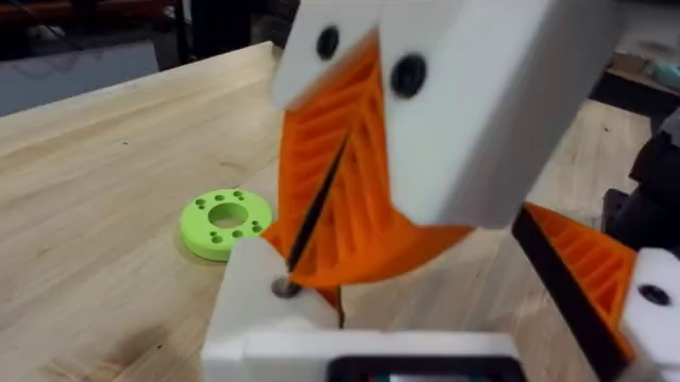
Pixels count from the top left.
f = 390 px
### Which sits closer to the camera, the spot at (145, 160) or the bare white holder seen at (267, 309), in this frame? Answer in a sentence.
Depth-wise, of the spot at (145, 160) and the bare white holder seen at (267, 309), the nearer is the bare white holder seen at (267, 309).

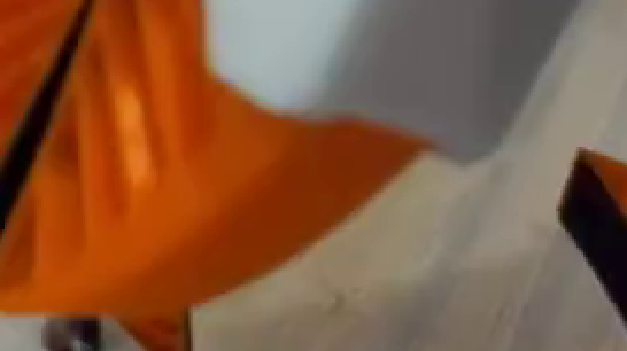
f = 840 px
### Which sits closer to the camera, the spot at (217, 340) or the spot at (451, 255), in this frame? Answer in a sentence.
Depth-wise, of the spot at (217, 340) and the spot at (451, 255), the nearer is the spot at (217, 340).

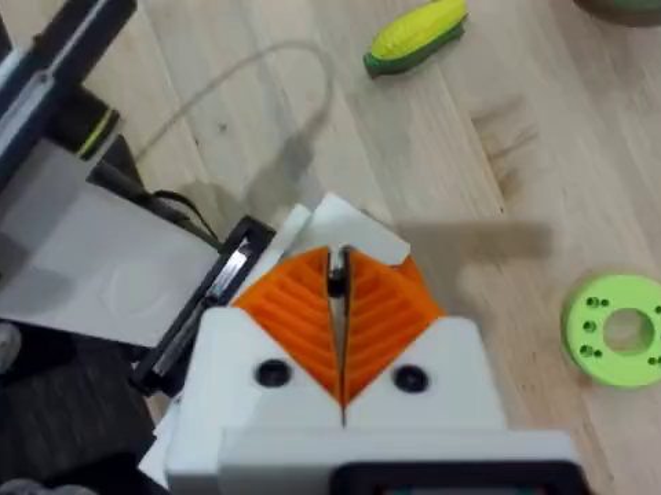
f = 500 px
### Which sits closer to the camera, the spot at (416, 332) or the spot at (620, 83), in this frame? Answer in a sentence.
Depth-wise, of the spot at (416, 332) and the spot at (620, 83), the nearer is the spot at (416, 332).

